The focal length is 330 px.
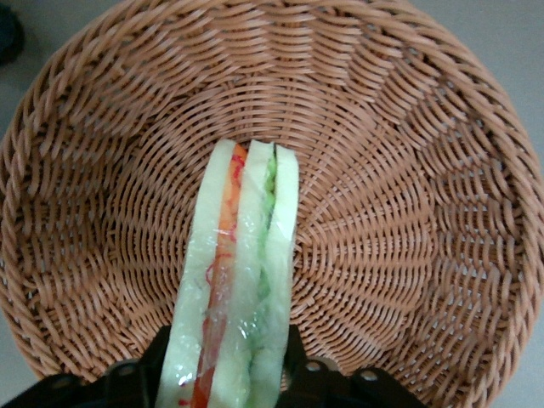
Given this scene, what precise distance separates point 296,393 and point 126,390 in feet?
0.167

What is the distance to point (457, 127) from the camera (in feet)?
0.553

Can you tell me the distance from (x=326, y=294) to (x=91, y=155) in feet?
0.554

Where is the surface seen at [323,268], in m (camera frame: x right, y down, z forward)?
(0.031, 0.038, 0.211)

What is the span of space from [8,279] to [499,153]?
26.3cm

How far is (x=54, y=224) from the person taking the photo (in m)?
0.192

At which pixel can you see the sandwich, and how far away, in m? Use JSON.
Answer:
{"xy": [234, 290], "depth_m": 0.137}

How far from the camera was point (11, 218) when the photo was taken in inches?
6.79

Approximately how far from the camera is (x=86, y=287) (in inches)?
8.33

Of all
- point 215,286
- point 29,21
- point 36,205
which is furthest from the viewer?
point 29,21

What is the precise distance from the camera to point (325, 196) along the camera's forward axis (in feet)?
0.669

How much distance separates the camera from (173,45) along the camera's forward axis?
17.0cm

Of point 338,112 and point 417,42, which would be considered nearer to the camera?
point 417,42

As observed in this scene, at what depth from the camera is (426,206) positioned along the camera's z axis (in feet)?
0.670

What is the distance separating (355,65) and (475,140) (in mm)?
73

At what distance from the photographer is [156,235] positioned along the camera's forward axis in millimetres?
215

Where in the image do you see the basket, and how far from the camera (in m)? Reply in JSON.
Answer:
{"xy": [408, 213], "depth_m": 0.204}

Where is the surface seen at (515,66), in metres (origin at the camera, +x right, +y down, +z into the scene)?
(0.146, -0.086, 0.199)

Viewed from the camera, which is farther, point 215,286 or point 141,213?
point 141,213
